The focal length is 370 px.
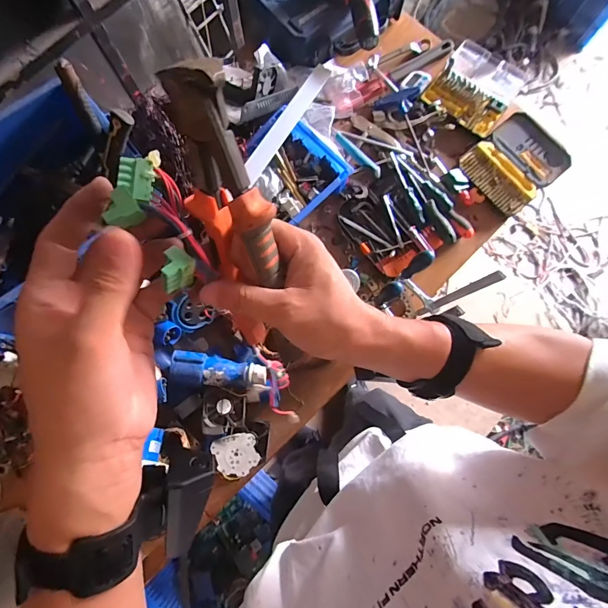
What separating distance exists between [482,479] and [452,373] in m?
0.143

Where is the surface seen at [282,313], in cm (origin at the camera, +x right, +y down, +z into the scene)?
(-1.3, 0.6, 22.2)

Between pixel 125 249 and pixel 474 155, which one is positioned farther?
pixel 474 155

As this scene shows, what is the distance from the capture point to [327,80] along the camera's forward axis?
2.948 ft

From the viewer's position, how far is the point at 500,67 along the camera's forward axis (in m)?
0.972

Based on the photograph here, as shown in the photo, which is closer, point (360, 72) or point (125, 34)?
point (360, 72)

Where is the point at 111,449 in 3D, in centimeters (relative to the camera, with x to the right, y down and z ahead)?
(-10.0, 7.6, 18.7)

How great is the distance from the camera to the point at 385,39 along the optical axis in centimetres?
101.2

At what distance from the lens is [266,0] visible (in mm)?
905

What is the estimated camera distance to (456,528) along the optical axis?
0.908 feet

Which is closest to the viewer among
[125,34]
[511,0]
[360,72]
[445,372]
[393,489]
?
[445,372]

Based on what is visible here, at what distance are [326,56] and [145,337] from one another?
37.07 inches

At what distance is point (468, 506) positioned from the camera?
1.009ft

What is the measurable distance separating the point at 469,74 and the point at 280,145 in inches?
22.11

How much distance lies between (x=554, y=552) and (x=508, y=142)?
942 millimetres

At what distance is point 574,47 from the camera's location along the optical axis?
2051 mm

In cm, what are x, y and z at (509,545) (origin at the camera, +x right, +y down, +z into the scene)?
(14.0, 16.5, 25.0)

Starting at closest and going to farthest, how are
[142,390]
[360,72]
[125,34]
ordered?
[142,390] < [360,72] < [125,34]

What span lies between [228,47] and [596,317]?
1.874 m

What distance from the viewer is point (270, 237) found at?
0.225m

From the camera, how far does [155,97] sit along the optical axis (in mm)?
801

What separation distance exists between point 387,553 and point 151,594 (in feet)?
3.682

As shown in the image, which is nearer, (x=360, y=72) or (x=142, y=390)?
(x=142, y=390)
